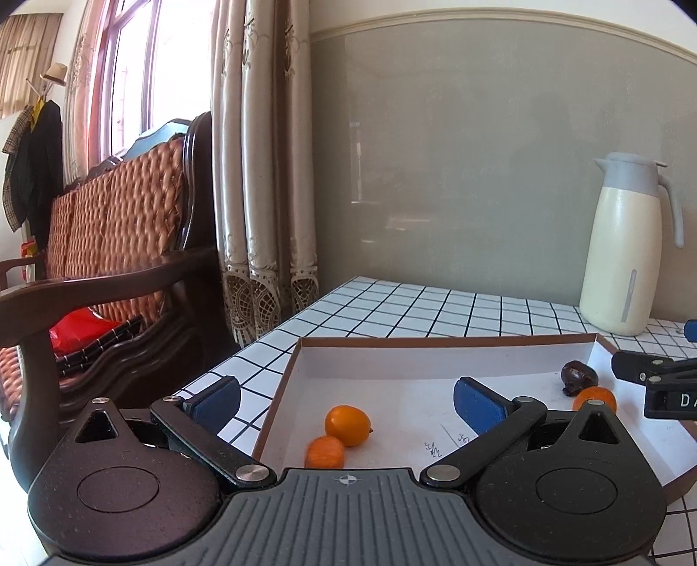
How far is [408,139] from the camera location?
564mm

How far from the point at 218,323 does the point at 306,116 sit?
1.638 feet

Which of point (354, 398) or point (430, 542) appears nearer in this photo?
point (430, 542)

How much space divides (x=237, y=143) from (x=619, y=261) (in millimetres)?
686

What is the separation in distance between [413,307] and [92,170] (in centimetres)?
146.8

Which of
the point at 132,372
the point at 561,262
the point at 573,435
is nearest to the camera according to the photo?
the point at 573,435

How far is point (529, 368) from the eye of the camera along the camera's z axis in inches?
11.97

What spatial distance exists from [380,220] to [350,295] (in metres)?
0.178

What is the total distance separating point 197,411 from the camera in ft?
0.312

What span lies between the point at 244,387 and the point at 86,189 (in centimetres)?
132.2

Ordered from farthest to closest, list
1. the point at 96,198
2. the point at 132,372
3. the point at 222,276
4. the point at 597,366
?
the point at 96,198
the point at 222,276
the point at 132,372
the point at 597,366

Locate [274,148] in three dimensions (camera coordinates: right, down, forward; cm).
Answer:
(-14.4, -29.5, 57.1)

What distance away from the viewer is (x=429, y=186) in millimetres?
576

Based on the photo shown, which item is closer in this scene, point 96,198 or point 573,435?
point 573,435

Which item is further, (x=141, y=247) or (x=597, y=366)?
(x=141, y=247)

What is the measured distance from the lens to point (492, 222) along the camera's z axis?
54.5cm

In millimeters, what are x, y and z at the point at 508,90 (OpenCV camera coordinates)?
(291, -385, 450)

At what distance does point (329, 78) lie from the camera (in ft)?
1.919

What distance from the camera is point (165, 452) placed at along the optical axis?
2.41 inches

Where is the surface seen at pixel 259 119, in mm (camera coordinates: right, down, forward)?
(-167, -340, 528)

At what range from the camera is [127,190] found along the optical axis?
772 millimetres

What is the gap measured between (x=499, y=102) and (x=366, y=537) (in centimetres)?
64.4

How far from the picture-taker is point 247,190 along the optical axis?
56.7cm
